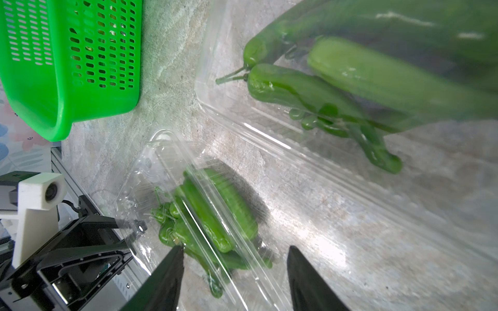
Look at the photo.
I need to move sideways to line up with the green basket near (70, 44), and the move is 15.7 centimeters left.
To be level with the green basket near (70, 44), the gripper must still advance 12.3 centimeters.
